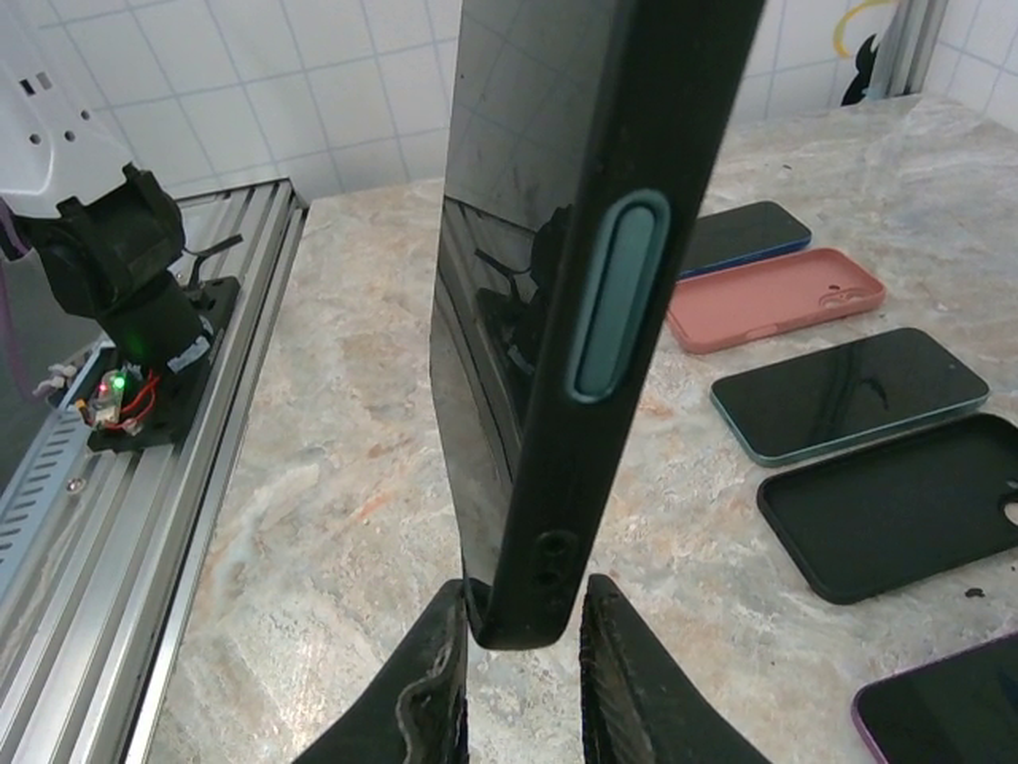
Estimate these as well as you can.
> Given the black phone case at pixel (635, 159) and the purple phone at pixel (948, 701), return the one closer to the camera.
the black phone case
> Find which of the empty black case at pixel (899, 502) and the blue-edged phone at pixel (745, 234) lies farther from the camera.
the blue-edged phone
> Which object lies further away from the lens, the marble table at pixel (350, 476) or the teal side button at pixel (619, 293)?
the marble table
